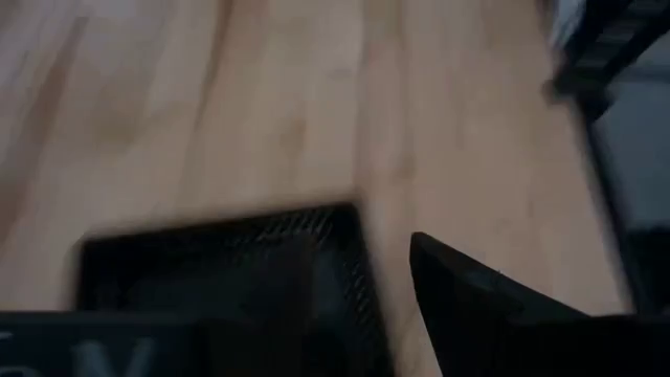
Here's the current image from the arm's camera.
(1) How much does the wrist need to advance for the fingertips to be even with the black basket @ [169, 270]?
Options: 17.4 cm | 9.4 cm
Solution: 9.4 cm
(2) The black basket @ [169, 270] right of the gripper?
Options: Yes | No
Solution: No
